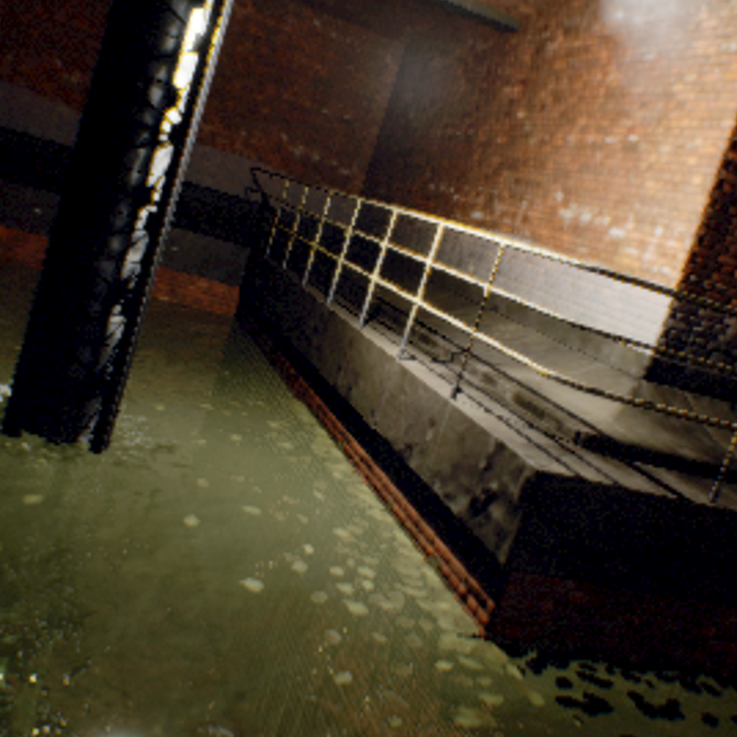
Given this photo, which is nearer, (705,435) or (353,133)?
(705,435)

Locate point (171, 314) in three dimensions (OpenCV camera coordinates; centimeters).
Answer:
(-331, -94, 1470)

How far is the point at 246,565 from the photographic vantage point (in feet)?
36.7

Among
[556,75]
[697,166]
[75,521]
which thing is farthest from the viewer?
[556,75]

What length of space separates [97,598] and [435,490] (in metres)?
7.26

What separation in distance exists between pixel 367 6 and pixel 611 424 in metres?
11.0

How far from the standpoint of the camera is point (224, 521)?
12.6 m

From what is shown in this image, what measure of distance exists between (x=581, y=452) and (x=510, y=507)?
1.00 meters

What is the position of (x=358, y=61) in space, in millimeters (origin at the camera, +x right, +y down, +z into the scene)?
(-194, -5984, 16720)

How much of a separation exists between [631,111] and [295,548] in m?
6.01

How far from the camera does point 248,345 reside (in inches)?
537

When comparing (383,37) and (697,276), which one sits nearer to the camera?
(697,276)

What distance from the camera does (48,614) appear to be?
23.3ft

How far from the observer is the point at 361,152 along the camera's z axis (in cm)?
1723

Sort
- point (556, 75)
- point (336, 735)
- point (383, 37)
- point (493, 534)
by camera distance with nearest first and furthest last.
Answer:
point (493, 534) < point (336, 735) < point (556, 75) < point (383, 37)

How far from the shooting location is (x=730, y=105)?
811cm

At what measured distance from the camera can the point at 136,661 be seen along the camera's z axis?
1084 centimetres

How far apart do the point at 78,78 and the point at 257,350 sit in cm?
640

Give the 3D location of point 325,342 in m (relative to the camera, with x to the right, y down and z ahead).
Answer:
(-0.49, -0.33, 10.04)

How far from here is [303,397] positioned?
10.5 m

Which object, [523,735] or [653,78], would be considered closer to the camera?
[523,735]

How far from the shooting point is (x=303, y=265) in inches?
577

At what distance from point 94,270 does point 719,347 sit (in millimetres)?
5913
